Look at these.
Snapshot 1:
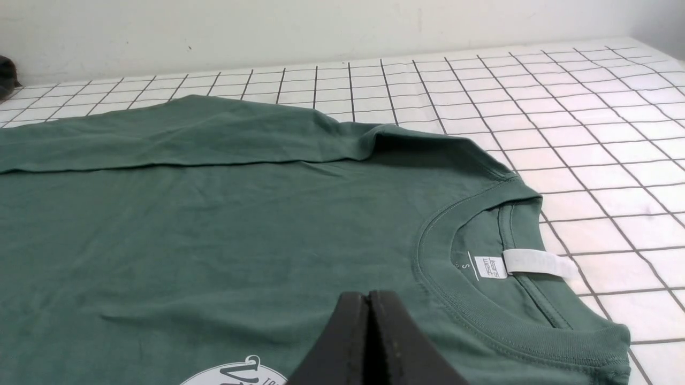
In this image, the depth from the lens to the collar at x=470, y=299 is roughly 30.6 centimeters.
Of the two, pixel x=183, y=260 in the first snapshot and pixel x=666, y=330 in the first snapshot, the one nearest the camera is pixel x=666, y=330 in the first snapshot.
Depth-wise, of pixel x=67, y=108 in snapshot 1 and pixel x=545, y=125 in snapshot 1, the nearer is pixel x=545, y=125 in snapshot 1.
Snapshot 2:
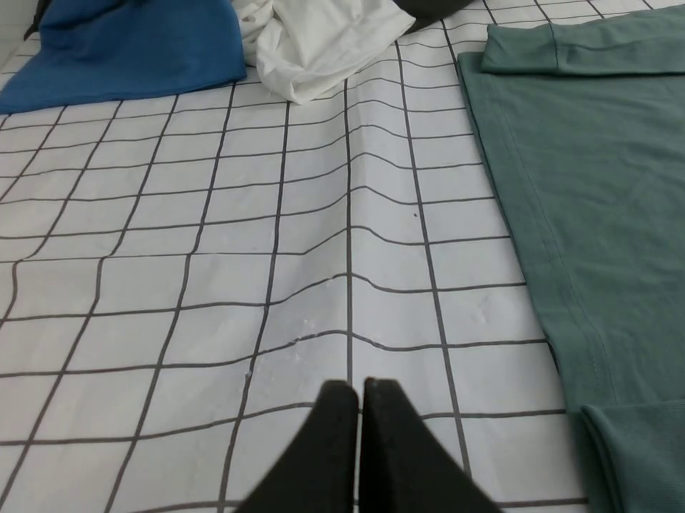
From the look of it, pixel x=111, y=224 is 40.4 centimeters from the camera.
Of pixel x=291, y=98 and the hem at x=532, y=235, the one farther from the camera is pixel x=291, y=98.
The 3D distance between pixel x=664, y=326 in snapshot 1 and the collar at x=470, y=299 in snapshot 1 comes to 11.0 centimeters.
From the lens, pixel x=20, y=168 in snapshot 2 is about 47.0 centimeters away.
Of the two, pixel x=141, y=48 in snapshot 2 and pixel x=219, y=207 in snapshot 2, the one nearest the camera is pixel x=219, y=207 in snapshot 2.
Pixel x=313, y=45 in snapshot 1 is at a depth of 71.5 centimeters.
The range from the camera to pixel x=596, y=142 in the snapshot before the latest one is 46.7 centimeters.
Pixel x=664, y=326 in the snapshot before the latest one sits 28.4 centimeters from the camera.
